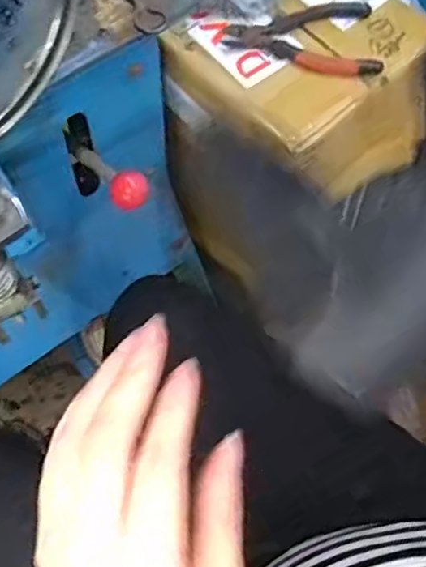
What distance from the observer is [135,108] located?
1.979 feet

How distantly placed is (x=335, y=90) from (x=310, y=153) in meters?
0.070

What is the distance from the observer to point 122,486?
227 mm

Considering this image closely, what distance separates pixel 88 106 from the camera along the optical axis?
0.572 meters

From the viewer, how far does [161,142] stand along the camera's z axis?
0.645m

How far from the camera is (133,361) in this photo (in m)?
0.251

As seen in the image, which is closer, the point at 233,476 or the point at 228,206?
the point at 233,476

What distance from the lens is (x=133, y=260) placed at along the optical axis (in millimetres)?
765

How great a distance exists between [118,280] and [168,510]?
575 mm

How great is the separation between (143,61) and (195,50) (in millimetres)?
71

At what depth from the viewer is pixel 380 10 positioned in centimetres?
62.1

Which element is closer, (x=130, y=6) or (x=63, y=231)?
(x=130, y=6)

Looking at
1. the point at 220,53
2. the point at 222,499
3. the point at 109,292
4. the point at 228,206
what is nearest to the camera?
the point at 222,499

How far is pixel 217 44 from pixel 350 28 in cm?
13.8

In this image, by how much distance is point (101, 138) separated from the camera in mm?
614

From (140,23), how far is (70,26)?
25.5 centimetres

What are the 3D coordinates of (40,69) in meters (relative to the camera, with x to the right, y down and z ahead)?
(-0.087, -0.108, 0.308)

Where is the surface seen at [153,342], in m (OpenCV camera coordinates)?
(-0.024, 0.024, 0.254)

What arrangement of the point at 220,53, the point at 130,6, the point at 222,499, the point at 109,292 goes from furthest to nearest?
1. the point at 109,292
2. the point at 220,53
3. the point at 130,6
4. the point at 222,499

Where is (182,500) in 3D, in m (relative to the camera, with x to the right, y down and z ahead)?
(-0.011, 0.078, 0.227)

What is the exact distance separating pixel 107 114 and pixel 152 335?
0.394 meters

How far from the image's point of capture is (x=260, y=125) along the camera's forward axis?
56.2 centimetres

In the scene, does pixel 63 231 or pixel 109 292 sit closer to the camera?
pixel 63 231
